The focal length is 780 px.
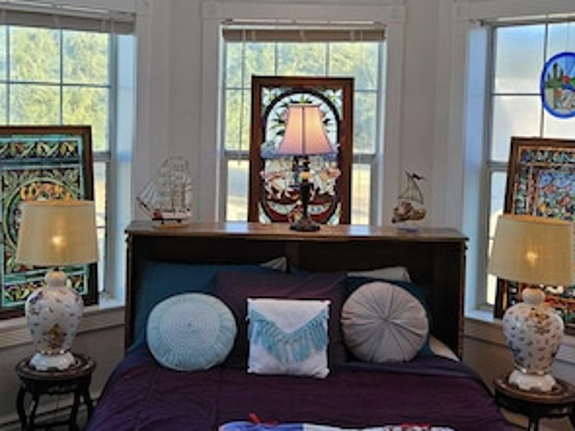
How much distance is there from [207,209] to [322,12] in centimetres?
131

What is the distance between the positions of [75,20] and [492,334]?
9.13 ft

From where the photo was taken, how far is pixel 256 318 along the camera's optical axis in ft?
11.5

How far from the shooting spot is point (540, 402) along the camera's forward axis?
3.51 m

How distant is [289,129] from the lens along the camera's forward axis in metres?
3.71

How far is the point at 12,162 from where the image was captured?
3998 millimetres

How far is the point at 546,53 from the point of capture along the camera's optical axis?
407 centimetres

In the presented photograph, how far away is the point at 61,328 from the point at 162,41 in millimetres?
1675

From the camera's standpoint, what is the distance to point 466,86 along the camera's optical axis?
13.9ft

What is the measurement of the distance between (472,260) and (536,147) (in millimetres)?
739

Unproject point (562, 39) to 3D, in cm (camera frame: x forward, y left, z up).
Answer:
(399, -141, 91)

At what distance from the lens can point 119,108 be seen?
4.33 metres

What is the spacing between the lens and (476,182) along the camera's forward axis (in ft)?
14.4

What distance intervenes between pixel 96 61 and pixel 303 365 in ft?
6.69

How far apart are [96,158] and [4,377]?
1238 millimetres

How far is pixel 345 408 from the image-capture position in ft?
10.1

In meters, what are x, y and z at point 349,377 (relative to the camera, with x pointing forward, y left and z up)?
(3.42, -0.26, -0.68)

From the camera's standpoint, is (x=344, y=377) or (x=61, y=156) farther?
(x=61, y=156)

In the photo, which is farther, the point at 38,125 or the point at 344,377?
the point at 38,125

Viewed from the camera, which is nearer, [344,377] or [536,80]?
[344,377]

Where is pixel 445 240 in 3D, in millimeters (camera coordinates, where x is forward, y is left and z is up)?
(3904, -778, -118)
